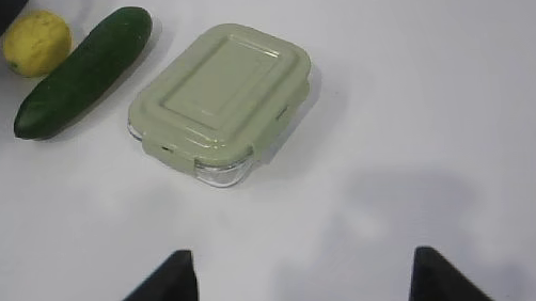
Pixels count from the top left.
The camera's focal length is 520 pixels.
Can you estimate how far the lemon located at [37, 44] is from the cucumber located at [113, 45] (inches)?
2.6
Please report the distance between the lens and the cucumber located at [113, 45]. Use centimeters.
46.6
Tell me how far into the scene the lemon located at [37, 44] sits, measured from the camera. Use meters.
0.465
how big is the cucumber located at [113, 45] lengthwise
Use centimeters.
16.6
